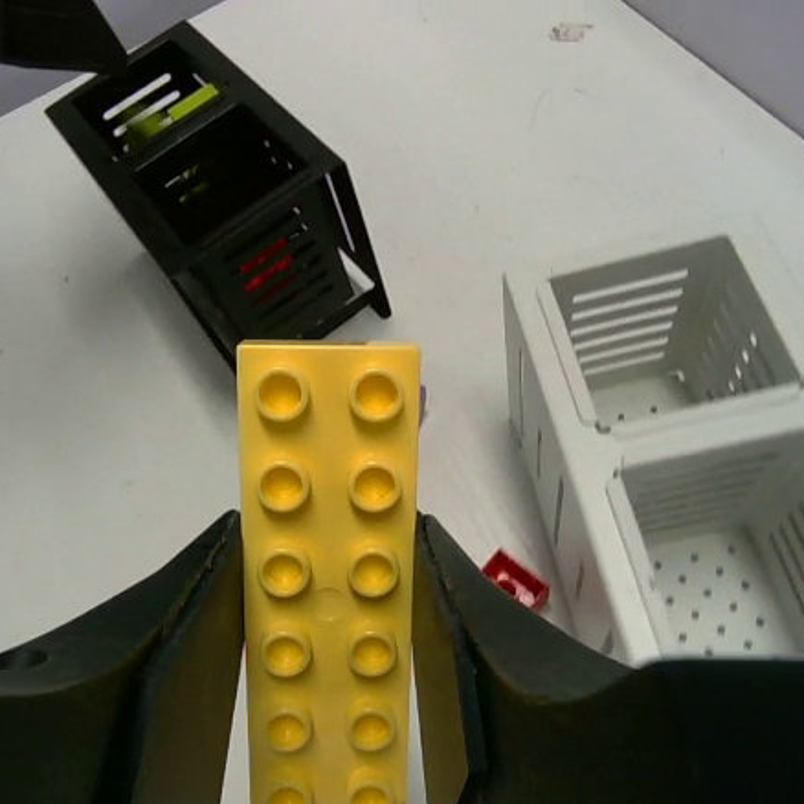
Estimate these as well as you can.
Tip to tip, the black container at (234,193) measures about 21.2 centimeters.
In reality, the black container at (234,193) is 10.5 centimeters wide.
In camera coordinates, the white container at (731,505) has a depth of 31.5 centimeters.
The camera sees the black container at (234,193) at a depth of 44.1 centimeters.
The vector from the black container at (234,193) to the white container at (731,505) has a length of 32.8 centimeters.
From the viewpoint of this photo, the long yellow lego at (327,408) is 12.7 centimeters away.
